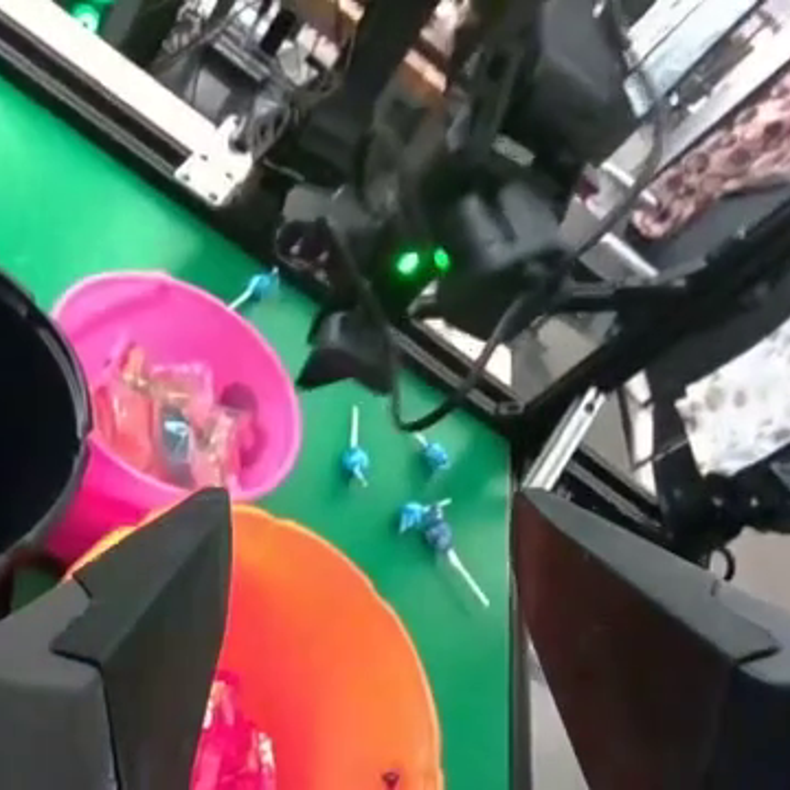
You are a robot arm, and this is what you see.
Query: What lateral correction lines the TCP up with the orange bucket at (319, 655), in centimeters?
Result: Left 0.9 cm
Query: I want to point straight at the orange bucket. In my camera view, up or down?
Result: Down
Query: With 32 cm more along my pointing direction, would I still be short of the orange bucket?
Result: No
